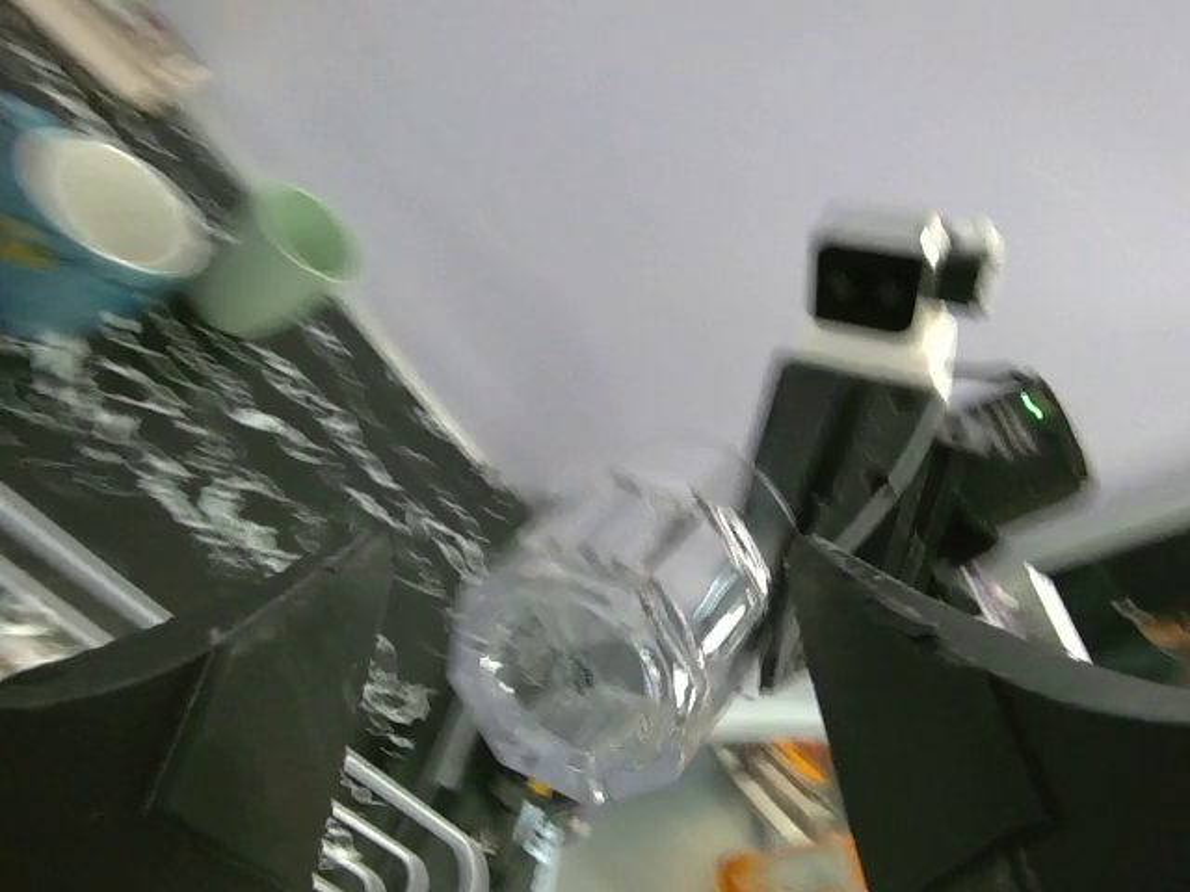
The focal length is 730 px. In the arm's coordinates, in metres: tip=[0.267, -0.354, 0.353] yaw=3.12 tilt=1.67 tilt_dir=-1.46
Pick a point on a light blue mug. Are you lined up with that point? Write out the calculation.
Light blue mug: at (101, 236)
Going straight down, the gripper lands at: (490, 596)
Error right in the picture ≈ -0.120 m
Error up in the picture ≈ 0.256 m
Picture right, in the arm's axes = (cos(yaw), sin(yaw)) = (cos(3.12), sin(3.12)) = (-1.000, 0.022)
Picture up, in the arm's axes = (-sin(yaw), cos(yaw)) = (-0.022, -1.000)
Move = error right × picture right + error up × picture up = -0.120 × (-1.000, 0.022) + 0.256 × (-0.022, -1.000) = (0.114, -0.259) m
Goal = tip + move = (0.267, -0.354) + (0.114, -0.259) = (0.381, -0.613) m
Length of the move = √(0.114² + (-0.259)²) = 0.283 m
Lined up (within 0.02 m)? 0.283 ≥ 0.02, so no
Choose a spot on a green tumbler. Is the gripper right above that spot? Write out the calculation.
Green tumbler: at (290, 255)
Going straight down, the gripper lands at: (490, 596)
Error right in the picture ≈ -0.045 m
Error up in the picture ≈ 0.349 m
Picture right, in the arm's axes = (cos(yaw), sin(yaw)) = (cos(3.12), sin(3.12)) = (-1.000, 0.022)
Picture up, in the arm's axes = (-sin(yaw), cos(yaw)) = (-0.022, -1.000)
Move = error right × picture right + error up × picture up = -0.045 × (-1.000, 0.022) + 0.349 × (-0.022, -1.000) = (0.037, -0.350) m
Goal = tip + move = (0.267, -0.354) + (0.037, -0.350) = (0.304, -0.704) m
Length of the move = √(0.037² + (-0.350)²) = 0.352 m
Lined up (within 0.02 m)? 0.352 ≥ 0.02, so no
